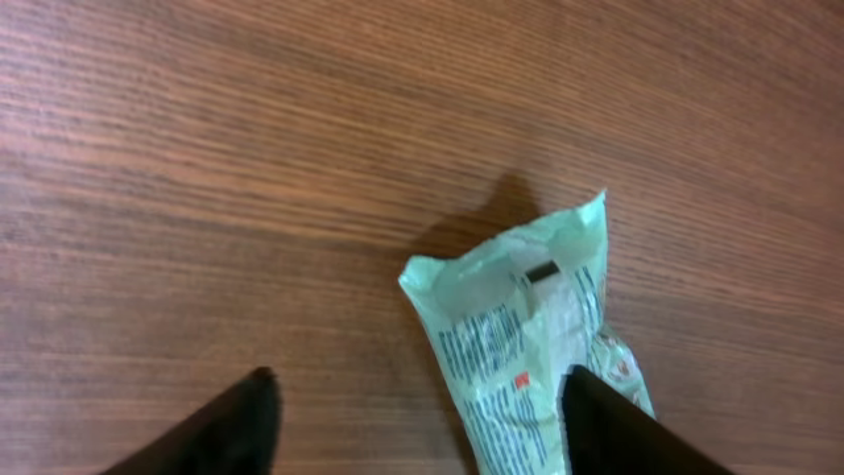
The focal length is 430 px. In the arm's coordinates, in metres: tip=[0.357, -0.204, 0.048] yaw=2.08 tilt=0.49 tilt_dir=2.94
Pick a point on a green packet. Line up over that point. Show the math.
Green packet: pixel (508, 301)
Where the gripper would land: (365, 318)
Offset right in the image ≈ 0.033 m
Offset up in the image ≈ 0.014 m
Image right, in the arm's axes = (cos(yaw), sin(yaw)) = (cos(2.08), sin(2.08)) = (-0.487, 0.873)
Image up, in the arm's axes = (-sin(yaw), cos(yaw)) = (-0.873, -0.487)
Move = offset right * image right + offset up * image up = 0.033 * (-0.487, 0.873) + 0.014 * (-0.873, -0.487) = (-0.028, 0.022) m
New position = tip + move = (0.357, -0.204) + (-0.028, 0.022) = (0.329, -0.182) m
Distance to move = sqrt((-0.028)^2 + 0.022^2) = 0.036 m
Lined up already (within 0.02 m)? 0.036 >= 0.02, so no
